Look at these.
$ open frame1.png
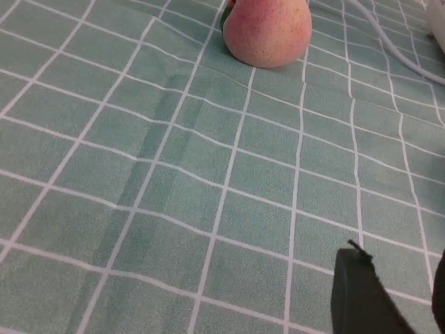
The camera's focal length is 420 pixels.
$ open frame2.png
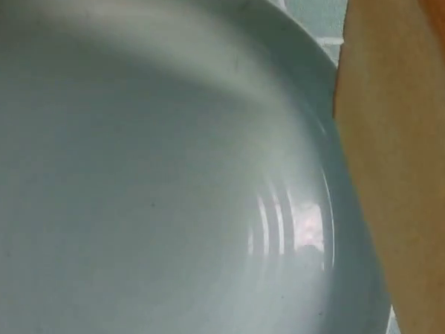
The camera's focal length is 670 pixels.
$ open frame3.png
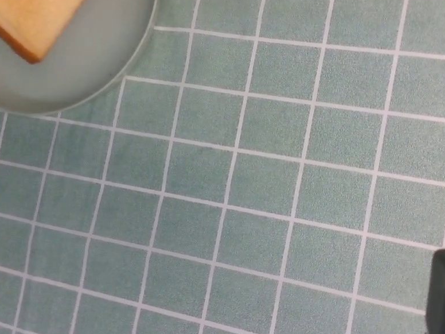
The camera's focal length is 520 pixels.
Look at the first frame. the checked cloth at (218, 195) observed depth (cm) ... 25
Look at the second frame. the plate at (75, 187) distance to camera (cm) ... 21
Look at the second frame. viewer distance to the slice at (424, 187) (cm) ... 15
